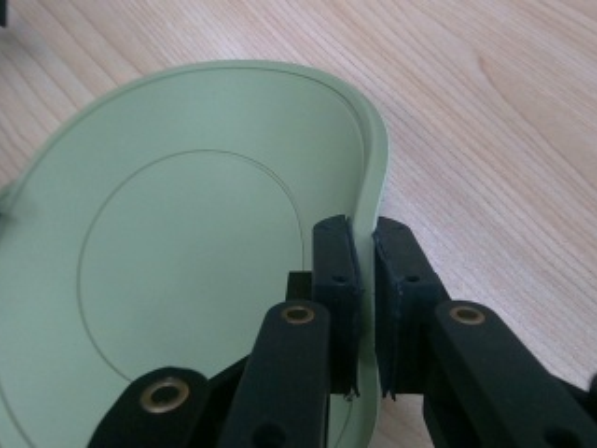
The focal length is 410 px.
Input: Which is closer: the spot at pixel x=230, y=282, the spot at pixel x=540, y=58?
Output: the spot at pixel x=230, y=282
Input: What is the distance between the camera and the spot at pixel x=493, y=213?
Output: roughly 0.144 meters
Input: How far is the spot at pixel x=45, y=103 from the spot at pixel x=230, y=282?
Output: roughly 0.131 meters
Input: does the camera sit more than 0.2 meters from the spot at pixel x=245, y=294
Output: no
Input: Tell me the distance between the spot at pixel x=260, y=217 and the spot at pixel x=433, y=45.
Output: roughly 0.103 meters
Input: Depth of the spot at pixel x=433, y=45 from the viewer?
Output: roughly 0.162 meters
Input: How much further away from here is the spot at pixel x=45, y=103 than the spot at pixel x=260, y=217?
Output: roughly 0.057 meters
